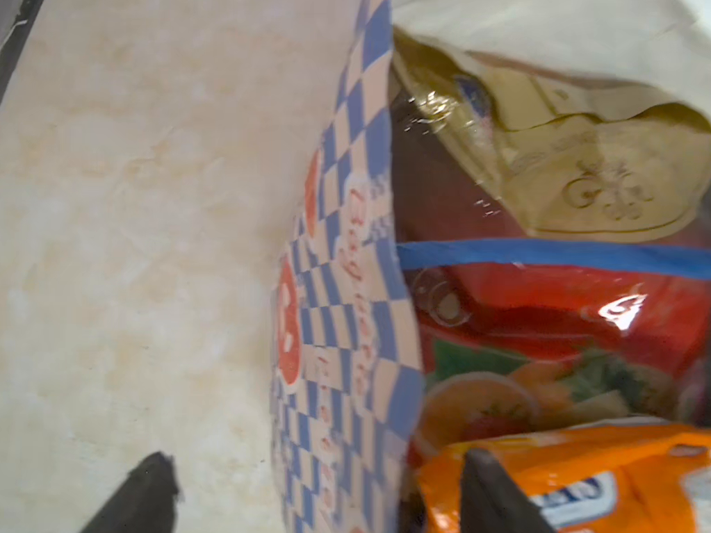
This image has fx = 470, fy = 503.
How far away does the orange packet at column 597, row 510 sit from the point where this was shot in m? Leave out the unit.
0.138
How distant is the point at column 182, row 497 from the orange packet at column 597, row 510 in m? Leave out the unit.
0.264
Need depth of the point at column 258, row 493 from the camera. (in m) Leave out the unit.
0.318
The point at column 668, row 519 is how far from the point at column 492, row 62 in m? Leave out the unit.
0.154
